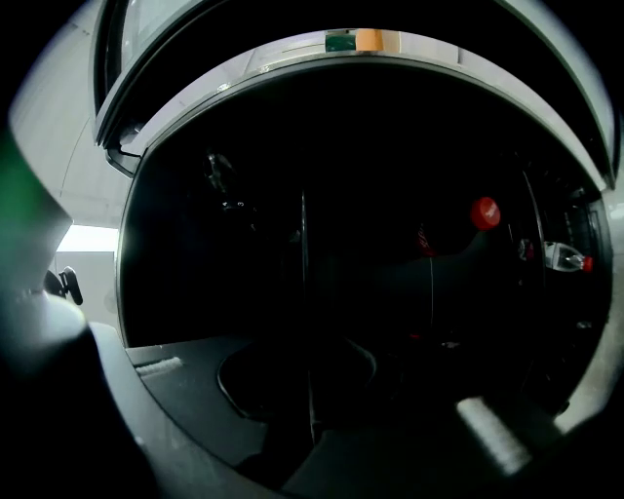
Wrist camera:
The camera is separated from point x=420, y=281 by 22 cm.
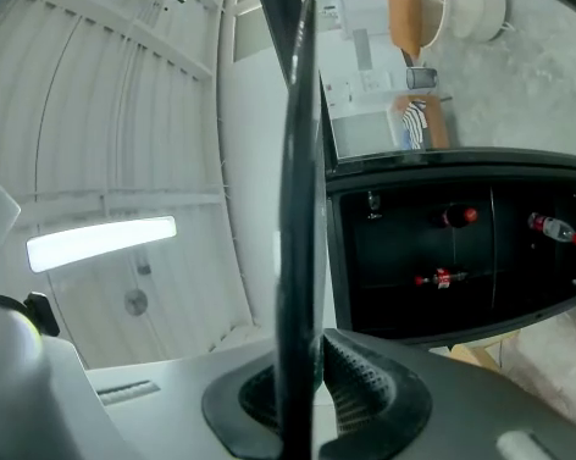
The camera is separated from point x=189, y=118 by 214 cm.
